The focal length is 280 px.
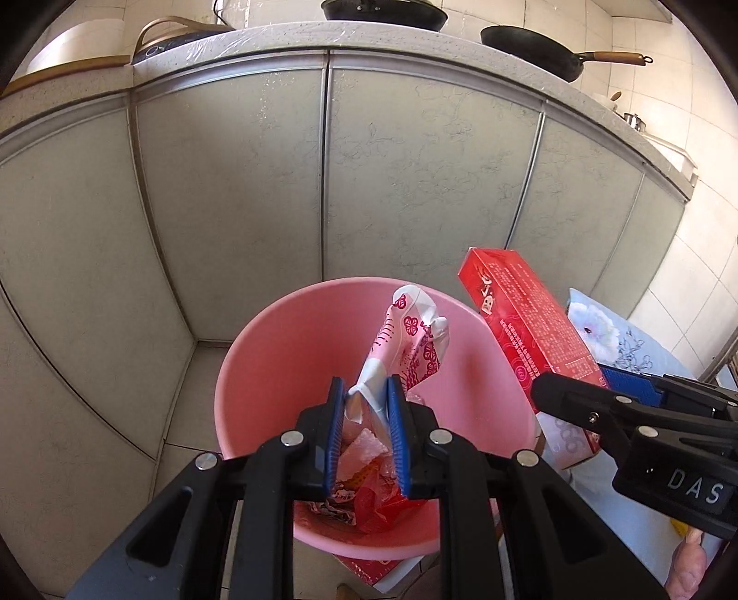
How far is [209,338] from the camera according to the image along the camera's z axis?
2.316ft

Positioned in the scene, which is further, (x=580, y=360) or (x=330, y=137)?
(x=330, y=137)

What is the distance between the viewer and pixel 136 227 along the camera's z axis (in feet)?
1.340

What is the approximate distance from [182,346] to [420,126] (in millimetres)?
746

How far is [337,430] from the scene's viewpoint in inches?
3.52

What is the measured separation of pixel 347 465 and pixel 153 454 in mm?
524

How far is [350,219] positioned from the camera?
0.514m

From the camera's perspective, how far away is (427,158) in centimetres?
43.8

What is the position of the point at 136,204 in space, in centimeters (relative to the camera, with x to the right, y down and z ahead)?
(-45.8, -21.5, 39.3)

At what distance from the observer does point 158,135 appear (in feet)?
1.117

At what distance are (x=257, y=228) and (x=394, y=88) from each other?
359 millimetres

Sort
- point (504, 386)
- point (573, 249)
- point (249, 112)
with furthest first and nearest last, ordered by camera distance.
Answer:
point (573, 249) → point (249, 112) → point (504, 386)

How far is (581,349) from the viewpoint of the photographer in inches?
4.77

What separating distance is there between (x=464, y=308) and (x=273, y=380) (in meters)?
0.177

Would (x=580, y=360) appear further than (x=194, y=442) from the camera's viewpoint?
No

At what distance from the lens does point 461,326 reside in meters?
0.246

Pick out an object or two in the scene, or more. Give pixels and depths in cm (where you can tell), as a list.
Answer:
- round bucket [276, 350]: 22.9 cm
- counter [276, 36]
- red card [369, 570]
- tan handle [156, 27]
- pink-and-white wrapper [410, 341]: 15.1 cm

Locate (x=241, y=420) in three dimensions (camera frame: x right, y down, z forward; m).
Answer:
(-0.086, 0.073, 0.170)
